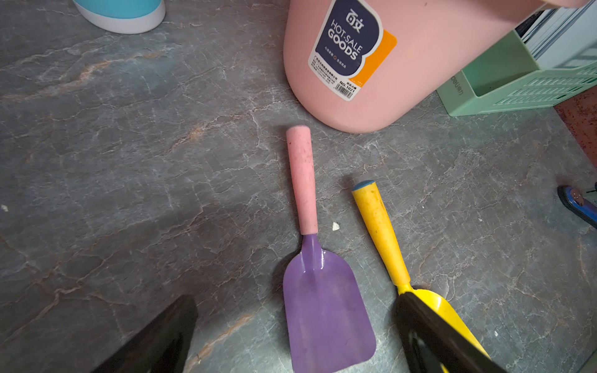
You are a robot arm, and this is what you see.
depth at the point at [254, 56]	10.5 in
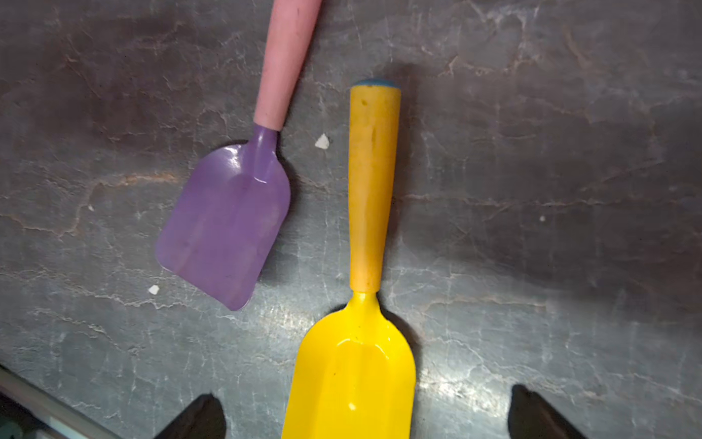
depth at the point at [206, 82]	9.1 in
